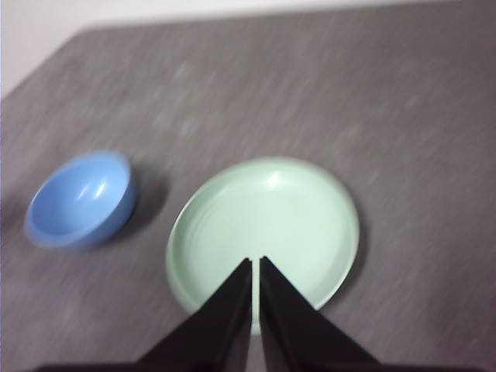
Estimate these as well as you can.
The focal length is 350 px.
**Tell me how wide the blue bowl located at (x=85, y=201) is. (in centimeters) Round it. Answer in JSON.**
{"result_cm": 13}

**What distance separates the blue bowl located at (x=85, y=201) from the camera? (in centimeters) Round it. Answer in JSON.**
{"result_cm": 48}

**What depth would a depth sensor at the camera report for the green plate located at (x=277, y=208)? (in centimeters) Round it. Answer in JSON.**
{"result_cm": 40}

